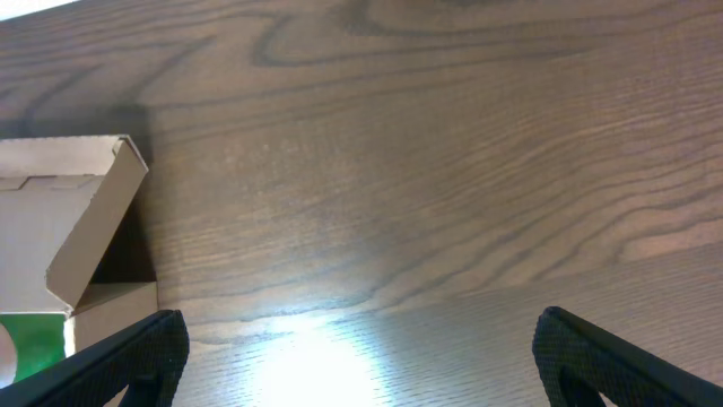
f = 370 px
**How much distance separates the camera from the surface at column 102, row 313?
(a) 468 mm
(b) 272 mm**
(b) 272 mm

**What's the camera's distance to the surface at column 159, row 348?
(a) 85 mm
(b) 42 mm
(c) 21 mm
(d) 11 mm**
(a) 85 mm

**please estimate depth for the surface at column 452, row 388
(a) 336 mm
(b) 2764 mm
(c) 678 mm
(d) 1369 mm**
(a) 336 mm

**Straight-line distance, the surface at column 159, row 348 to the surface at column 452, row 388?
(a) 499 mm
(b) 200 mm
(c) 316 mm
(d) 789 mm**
(c) 316 mm

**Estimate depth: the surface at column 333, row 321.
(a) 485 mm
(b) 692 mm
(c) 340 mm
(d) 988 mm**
(c) 340 mm

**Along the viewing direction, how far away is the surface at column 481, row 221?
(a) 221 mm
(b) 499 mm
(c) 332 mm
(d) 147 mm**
(c) 332 mm

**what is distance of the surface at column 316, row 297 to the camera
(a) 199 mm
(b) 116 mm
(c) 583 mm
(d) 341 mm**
(d) 341 mm

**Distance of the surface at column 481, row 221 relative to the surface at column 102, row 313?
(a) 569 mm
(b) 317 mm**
(b) 317 mm

